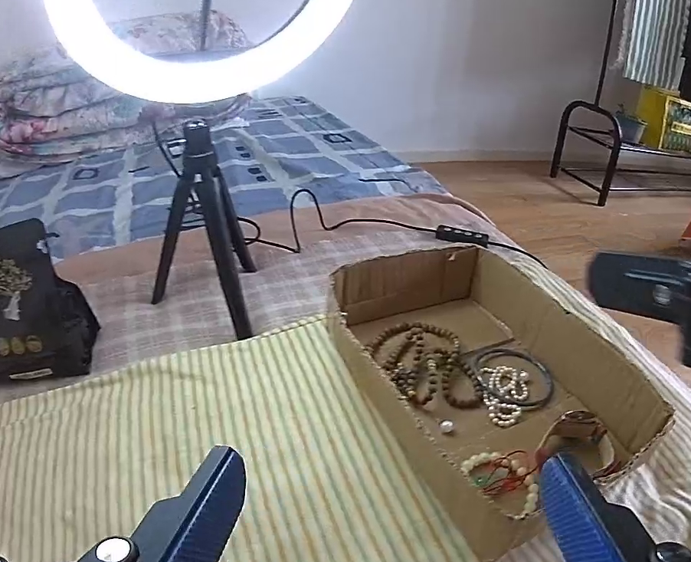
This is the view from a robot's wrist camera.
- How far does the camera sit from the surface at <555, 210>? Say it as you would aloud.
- sixty-three inches
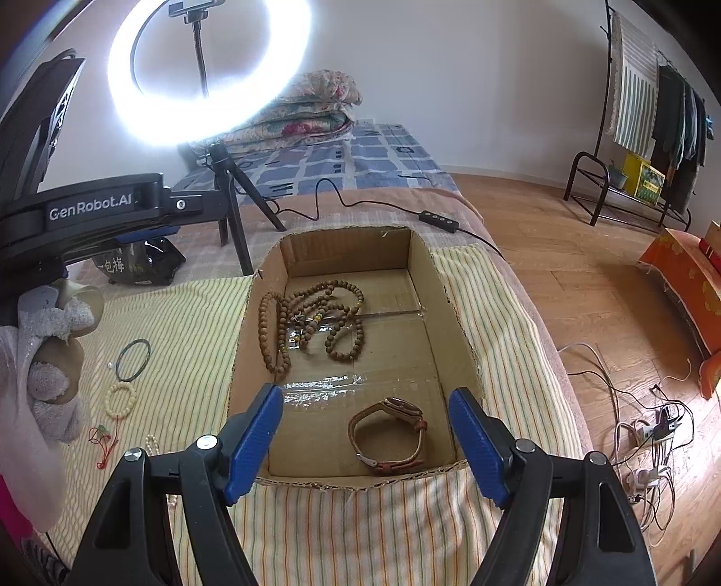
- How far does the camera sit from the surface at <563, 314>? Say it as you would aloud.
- twenty-eight inches
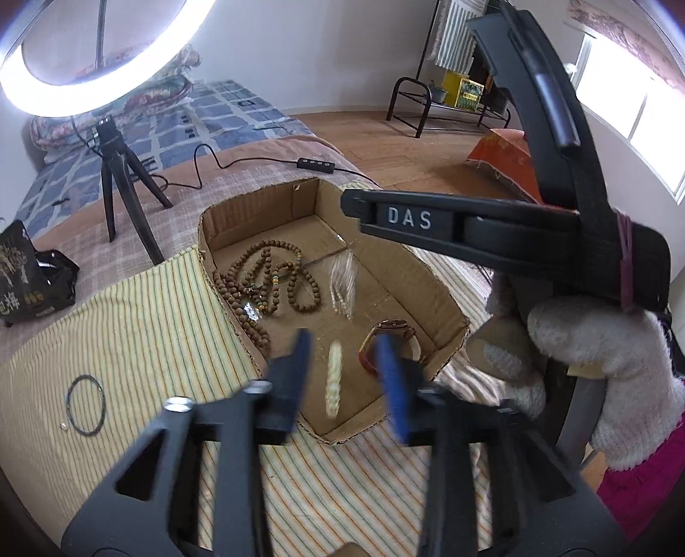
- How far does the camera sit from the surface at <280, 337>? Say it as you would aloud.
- ten inches
